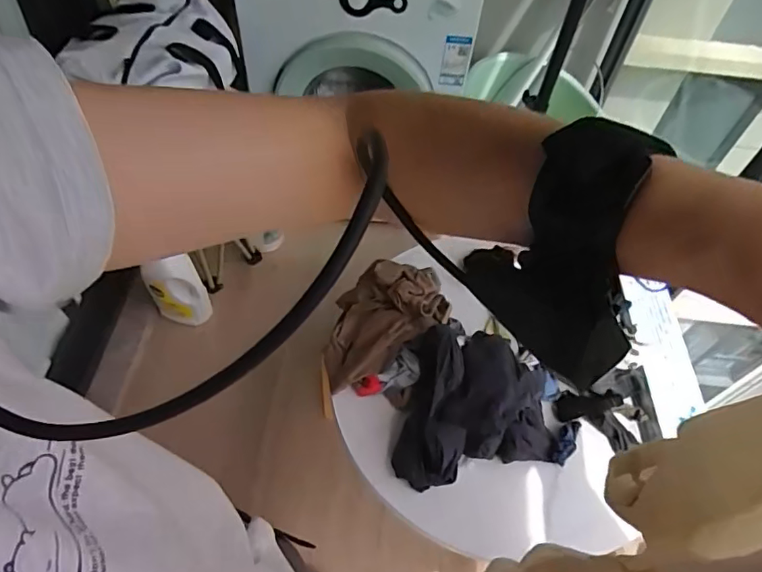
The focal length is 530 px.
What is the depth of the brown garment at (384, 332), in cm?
119.8
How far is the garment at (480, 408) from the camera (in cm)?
106.1
